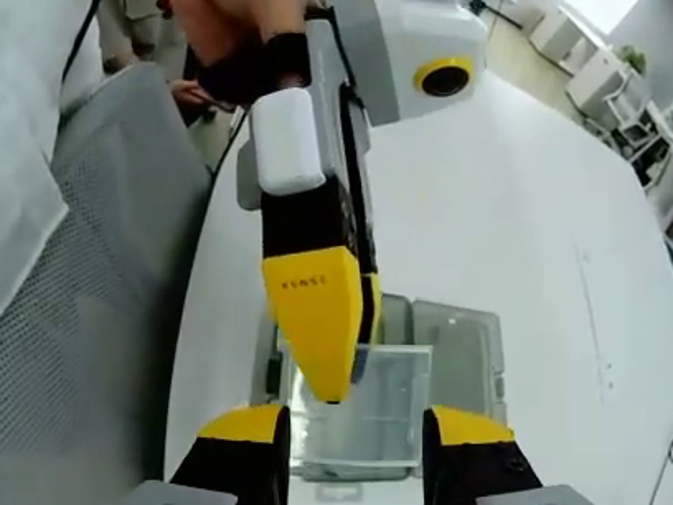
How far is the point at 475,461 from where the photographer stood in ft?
0.227

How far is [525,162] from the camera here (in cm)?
56.2

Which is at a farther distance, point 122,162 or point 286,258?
point 122,162

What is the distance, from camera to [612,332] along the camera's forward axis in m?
0.447

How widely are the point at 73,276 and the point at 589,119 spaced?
417.4 centimetres

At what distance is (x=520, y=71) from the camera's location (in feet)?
9.021

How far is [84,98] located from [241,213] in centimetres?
19.4

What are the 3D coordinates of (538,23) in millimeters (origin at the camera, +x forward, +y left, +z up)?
(3436, -2709, 3164)

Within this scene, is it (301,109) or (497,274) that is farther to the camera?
(497,274)

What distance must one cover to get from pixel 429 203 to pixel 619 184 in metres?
0.752

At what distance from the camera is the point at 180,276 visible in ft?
1.021

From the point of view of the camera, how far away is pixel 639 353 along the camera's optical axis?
0.452 meters

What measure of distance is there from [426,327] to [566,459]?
285mm

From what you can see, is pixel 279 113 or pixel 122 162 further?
pixel 122 162

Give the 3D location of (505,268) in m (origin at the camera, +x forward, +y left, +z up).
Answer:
(0.421, -0.221, -0.021)

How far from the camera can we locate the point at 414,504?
0.257 meters

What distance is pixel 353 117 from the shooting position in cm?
15.8
